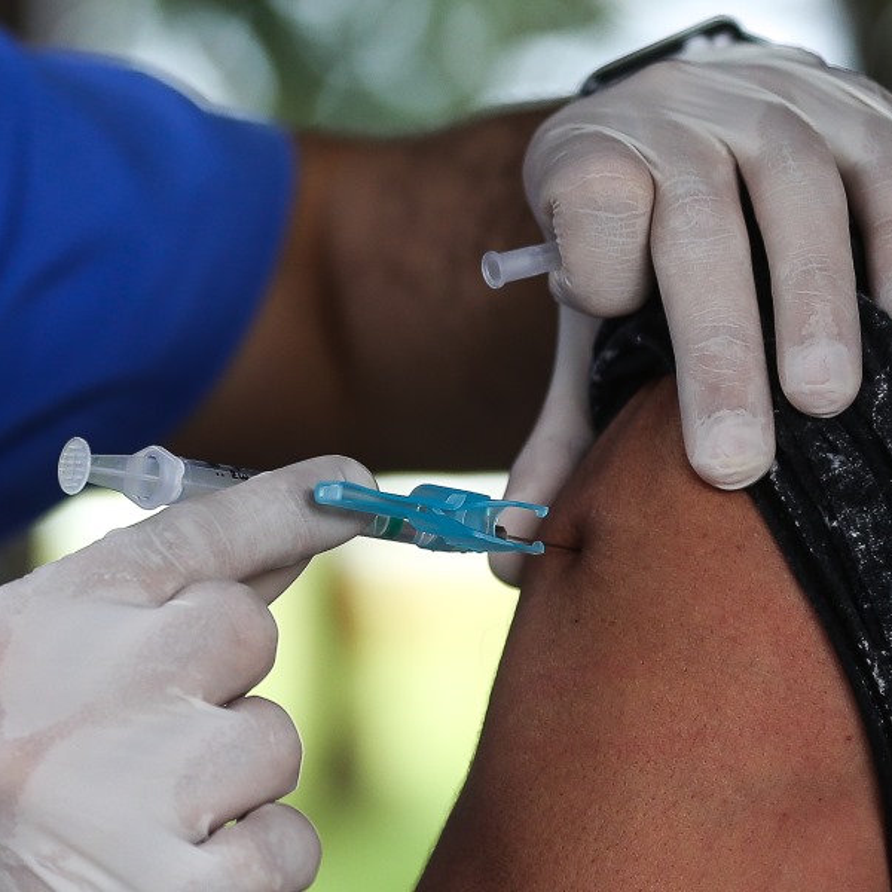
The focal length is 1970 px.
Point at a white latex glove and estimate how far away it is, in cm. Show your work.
Location: (696, 246)
Opposite edges: (491, 562), (861, 81)
Apparent span = √((861 − 491)² + (562 − 81)²) = 607 px
Actual span ≈ 13.7 cm
Depth = focal length × actual span ÷ apparent span = 1970 × 13.7 ÷ 607 = 44.5 cm
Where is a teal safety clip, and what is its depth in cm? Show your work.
Location: (431, 516)
Opposite edges: (312, 495), (544, 546)
Apparent span = √((544 − 312)² + (546 − 495)²) = 238 px
Actual span ≈ 4.9 cm
Depth = focal length × actual span ÷ apparent span = 1970 × 4.9 ÷ 238 = 40.6 cm
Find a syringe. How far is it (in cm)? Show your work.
Location: (388, 509)
Opposite edges: (63, 460), (540, 544)
Apparent span = √((540 − 63)² + (544 − 460)²) = 484 px
Actual span ≈ 10.0 cm
Depth = focal length × actual span ÷ apparent span = 1970 × 10.0 ÷ 484 = 40.7 cm
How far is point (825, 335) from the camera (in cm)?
40.9
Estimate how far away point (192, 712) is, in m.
0.404
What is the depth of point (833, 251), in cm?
42.5
